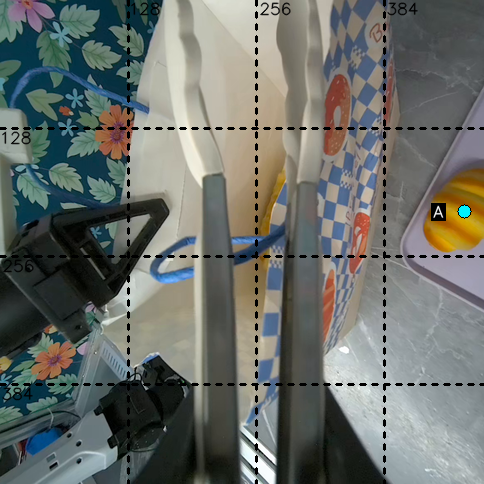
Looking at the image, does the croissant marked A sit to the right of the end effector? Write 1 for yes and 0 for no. 1
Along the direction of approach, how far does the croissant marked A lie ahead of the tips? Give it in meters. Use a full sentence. Projected onto the approach axis, the distance from the fingertips to the croissant marked A comes to 0.207 m.
